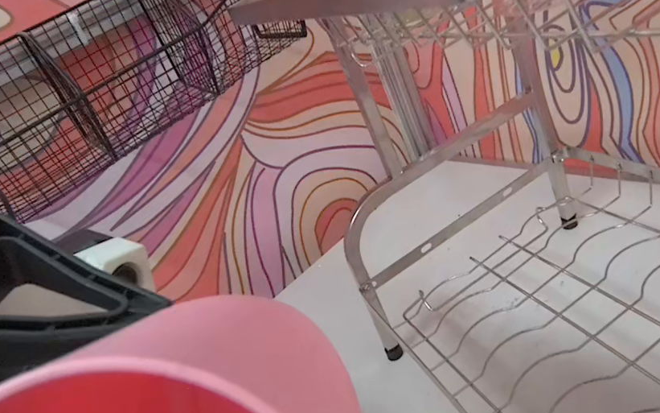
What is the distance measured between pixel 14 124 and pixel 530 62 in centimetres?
52.5

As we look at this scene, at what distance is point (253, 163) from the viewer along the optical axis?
75.1 centimetres

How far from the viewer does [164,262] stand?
70.6 cm

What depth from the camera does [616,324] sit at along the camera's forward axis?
433 millimetres

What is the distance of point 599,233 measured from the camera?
53.1 centimetres

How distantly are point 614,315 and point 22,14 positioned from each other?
637 mm

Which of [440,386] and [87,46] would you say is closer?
[440,386]

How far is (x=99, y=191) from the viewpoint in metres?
0.657

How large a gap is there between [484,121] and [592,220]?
0.565ft

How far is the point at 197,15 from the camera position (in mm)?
665

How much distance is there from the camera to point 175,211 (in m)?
0.705

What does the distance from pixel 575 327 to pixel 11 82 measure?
23.10 inches

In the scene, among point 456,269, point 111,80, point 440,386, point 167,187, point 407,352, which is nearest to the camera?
point 440,386

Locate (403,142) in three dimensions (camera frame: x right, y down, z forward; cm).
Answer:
(12.3, -9.6, 88.1)

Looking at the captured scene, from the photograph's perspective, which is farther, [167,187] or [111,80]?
[167,187]

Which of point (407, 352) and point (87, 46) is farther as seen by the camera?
point (87, 46)

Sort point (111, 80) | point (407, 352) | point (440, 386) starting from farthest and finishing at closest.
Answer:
point (111, 80) > point (407, 352) > point (440, 386)

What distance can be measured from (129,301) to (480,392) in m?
0.336

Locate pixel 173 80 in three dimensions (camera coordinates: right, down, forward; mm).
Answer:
(-184, -139, 658)

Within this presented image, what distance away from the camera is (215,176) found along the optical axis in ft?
2.378

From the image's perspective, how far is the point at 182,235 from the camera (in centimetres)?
71.4

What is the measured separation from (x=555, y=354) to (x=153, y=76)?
511mm

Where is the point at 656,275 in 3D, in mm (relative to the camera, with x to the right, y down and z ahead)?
(287, 58, 453)
